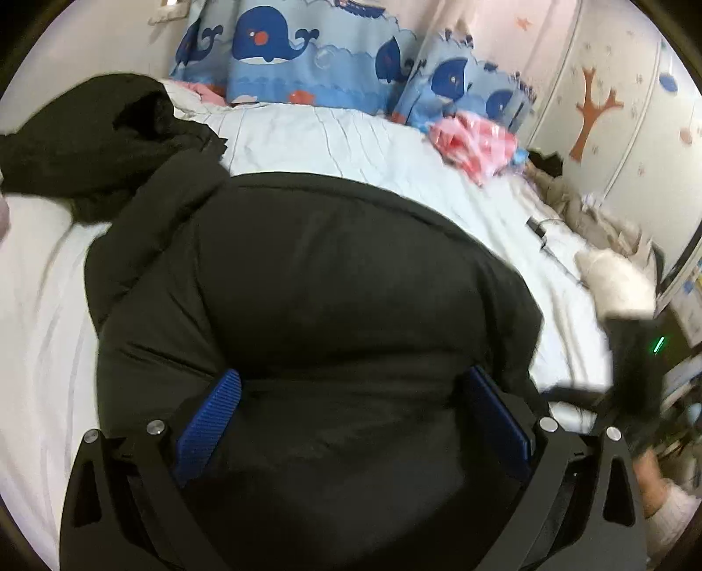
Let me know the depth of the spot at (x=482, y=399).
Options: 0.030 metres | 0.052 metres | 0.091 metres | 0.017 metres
0.091 metres

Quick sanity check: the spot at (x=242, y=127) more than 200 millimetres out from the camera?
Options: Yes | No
Yes

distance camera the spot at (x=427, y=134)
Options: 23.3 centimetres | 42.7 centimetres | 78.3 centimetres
78.3 centimetres

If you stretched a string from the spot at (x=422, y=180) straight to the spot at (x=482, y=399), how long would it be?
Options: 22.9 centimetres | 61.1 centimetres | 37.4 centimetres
61.1 centimetres

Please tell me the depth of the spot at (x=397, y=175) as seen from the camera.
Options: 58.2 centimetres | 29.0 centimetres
58.2 centimetres

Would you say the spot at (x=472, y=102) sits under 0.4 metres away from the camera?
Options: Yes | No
No

